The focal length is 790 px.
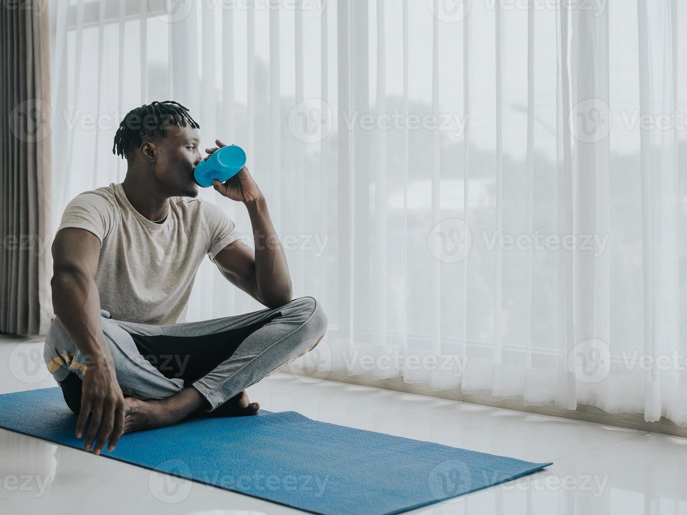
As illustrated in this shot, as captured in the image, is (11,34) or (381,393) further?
(11,34)

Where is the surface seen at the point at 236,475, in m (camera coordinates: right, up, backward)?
(-0.22, -0.45, -1.61)

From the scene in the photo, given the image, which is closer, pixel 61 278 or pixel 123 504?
pixel 123 504

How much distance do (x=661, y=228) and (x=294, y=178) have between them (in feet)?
4.45

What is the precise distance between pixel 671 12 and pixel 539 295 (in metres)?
0.82

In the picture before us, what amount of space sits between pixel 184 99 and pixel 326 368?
4.26 feet

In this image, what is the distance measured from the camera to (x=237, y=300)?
3057 mm

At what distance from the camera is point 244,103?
3.12m

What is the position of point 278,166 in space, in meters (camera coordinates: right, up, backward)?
(-0.25, 0.34, -2.97)

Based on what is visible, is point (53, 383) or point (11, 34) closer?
point (53, 383)

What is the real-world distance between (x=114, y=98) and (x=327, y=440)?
2.34 metres

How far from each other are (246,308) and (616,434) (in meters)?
1.50

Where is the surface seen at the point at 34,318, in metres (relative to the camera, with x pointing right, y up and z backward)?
(-1.51, -0.30, -3.86)

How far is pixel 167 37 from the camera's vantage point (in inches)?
134

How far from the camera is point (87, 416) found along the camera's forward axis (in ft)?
5.16

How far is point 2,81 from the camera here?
4.01 m

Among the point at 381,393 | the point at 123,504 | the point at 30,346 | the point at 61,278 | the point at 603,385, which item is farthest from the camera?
the point at 30,346

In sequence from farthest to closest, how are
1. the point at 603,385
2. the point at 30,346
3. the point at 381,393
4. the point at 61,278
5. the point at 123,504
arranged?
1. the point at 30,346
2. the point at 381,393
3. the point at 603,385
4. the point at 61,278
5. the point at 123,504

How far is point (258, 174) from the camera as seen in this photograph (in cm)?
303

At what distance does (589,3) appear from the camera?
7.04 ft

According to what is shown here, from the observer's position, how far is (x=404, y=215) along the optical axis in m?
2.57

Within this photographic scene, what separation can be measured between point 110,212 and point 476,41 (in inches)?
47.4

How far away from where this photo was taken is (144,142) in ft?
7.08
